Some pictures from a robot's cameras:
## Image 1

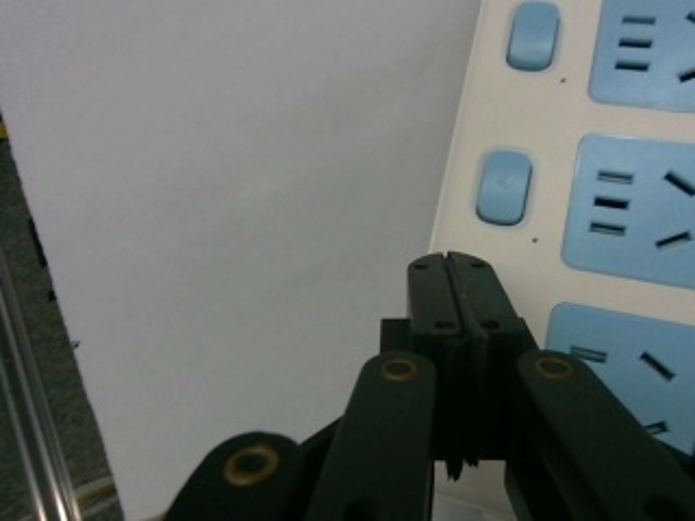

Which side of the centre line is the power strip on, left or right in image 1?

right

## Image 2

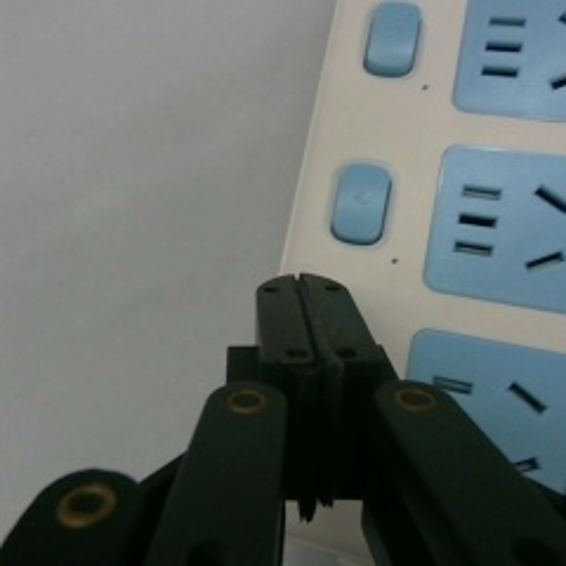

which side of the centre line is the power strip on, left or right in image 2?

right

